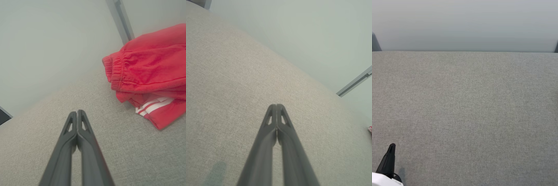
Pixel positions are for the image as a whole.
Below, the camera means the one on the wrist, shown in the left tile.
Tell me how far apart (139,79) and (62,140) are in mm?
174

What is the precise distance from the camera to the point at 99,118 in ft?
0.86

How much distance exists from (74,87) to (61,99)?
6.7 cm

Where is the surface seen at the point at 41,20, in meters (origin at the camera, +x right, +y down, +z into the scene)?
(-0.266, -0.377, 0.663)

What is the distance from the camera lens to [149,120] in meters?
0.21

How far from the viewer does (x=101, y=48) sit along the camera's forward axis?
2.546 ft

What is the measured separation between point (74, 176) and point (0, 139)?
15.76 inches

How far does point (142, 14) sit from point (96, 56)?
30.9cm

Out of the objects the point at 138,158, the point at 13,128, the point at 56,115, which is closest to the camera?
the point at 138,158

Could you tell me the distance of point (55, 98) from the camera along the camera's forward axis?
455mm

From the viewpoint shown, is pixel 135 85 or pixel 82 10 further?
pixel 82 10

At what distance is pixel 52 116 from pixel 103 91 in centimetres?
16.3

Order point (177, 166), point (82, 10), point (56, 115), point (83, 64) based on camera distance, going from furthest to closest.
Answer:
point (83, 64)
point (82, 10)
point (56, 115)
point (177, 166)

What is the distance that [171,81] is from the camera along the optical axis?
18.9cm

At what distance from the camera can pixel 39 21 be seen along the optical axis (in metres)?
0.66

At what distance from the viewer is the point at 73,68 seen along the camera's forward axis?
32.04 inches

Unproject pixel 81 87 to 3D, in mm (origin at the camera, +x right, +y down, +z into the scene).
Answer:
(-39, -17, 417)

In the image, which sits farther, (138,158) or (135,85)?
(135,85)

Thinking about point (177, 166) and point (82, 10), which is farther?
point (82, 10)

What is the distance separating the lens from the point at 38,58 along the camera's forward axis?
2.486 feet

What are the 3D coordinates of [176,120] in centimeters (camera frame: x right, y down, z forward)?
(12.0, 4.0, 19.8)

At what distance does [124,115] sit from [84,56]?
61.3cm

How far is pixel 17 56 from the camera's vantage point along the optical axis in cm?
73.3
